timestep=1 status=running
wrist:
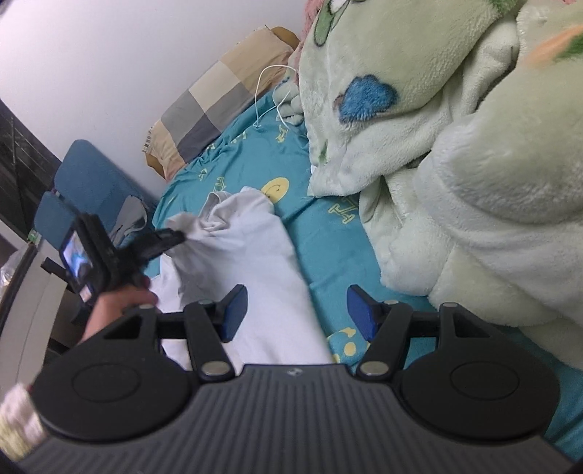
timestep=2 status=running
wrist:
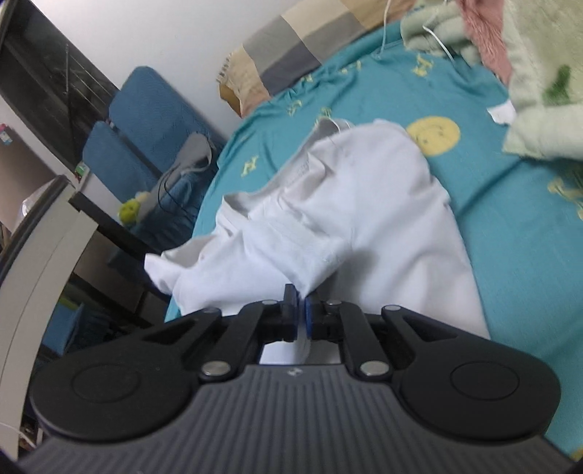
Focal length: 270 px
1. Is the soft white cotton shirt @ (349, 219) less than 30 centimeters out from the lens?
Yes
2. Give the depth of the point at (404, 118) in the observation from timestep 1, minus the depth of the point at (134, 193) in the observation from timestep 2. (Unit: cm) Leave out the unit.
-107.1
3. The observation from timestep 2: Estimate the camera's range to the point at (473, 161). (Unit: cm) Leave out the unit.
20.0
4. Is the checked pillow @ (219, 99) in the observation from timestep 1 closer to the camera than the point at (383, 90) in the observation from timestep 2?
No
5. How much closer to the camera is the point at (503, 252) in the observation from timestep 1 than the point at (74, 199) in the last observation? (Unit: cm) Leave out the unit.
48.3
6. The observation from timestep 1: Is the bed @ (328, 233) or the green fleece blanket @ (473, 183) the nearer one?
green fleece blanket
